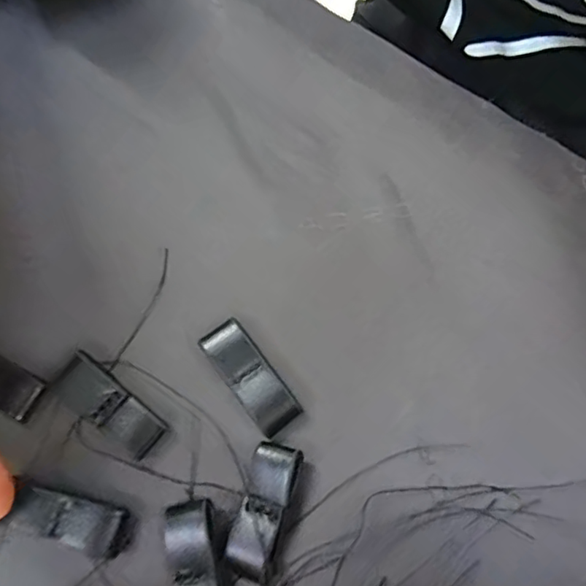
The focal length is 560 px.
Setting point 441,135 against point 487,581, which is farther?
point 441,135

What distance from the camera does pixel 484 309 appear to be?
0.428 feet

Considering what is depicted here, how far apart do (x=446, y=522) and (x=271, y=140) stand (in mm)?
102

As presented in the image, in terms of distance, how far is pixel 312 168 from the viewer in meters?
0.14

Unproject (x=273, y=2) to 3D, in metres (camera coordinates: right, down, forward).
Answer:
(-0.005, -0.081, 0.162)

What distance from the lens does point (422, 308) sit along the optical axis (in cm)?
13.4

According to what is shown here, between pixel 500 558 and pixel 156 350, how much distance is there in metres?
0.09

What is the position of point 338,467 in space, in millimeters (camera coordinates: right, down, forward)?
(11, 40, 126)

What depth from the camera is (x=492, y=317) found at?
13.0 centimetres

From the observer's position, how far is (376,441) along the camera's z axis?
0.13 metres

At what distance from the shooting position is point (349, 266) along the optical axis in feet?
0.46

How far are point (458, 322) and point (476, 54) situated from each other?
0.19 metres

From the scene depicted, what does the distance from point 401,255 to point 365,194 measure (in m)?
0.02

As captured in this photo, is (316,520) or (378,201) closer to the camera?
(316,520)

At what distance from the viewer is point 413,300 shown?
135mm

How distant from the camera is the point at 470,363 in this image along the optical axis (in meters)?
0.13

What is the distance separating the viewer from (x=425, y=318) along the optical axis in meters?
0.13

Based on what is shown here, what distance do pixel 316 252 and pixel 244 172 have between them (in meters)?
0.03

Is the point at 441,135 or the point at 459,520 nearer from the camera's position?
the point at 459,520

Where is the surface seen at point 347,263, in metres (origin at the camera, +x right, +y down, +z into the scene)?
(0.014, -0.007, 0.141)

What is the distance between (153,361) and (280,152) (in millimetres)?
62
